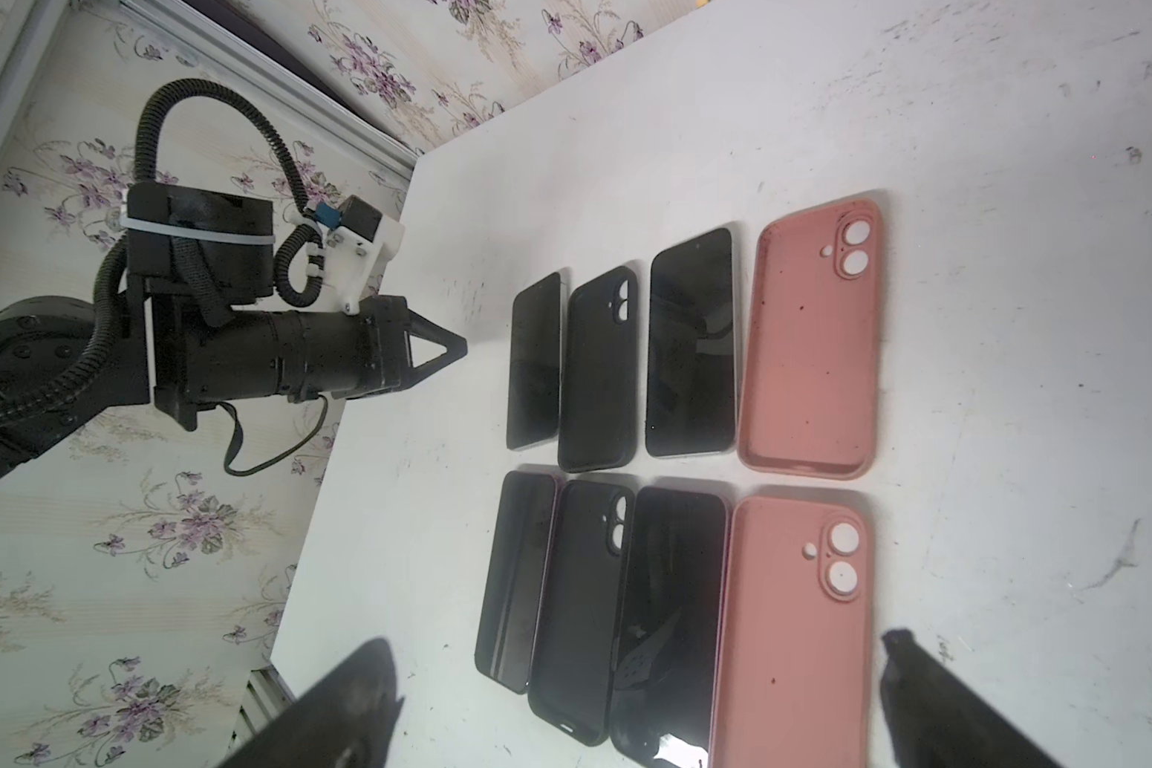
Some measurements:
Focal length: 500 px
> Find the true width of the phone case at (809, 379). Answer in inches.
2.9 in
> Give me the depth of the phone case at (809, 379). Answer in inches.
11.4 in
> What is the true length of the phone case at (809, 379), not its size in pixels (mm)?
154 mm
